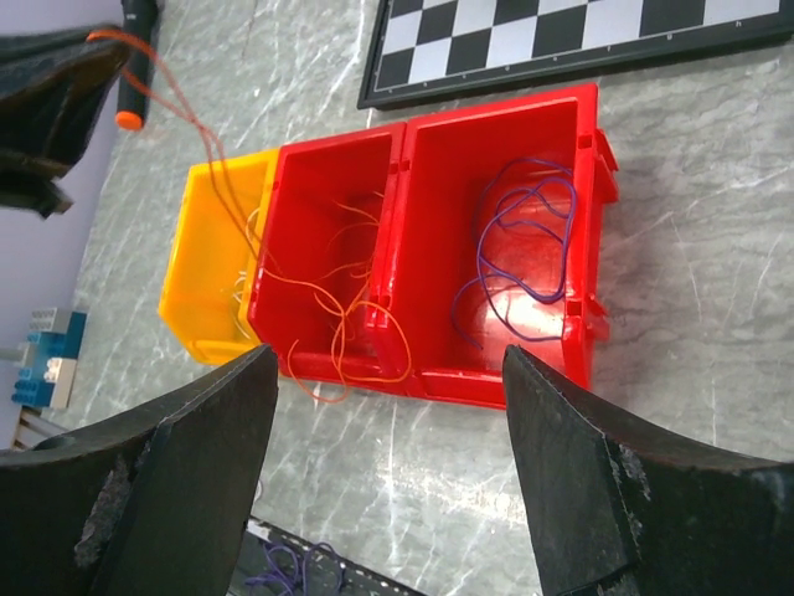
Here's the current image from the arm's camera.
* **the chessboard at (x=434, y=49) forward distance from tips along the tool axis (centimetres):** 33.2
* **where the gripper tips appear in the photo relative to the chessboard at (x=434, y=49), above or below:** below
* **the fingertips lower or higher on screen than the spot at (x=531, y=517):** higher
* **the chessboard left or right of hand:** right
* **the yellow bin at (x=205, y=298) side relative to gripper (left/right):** left
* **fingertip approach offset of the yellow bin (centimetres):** 20.9
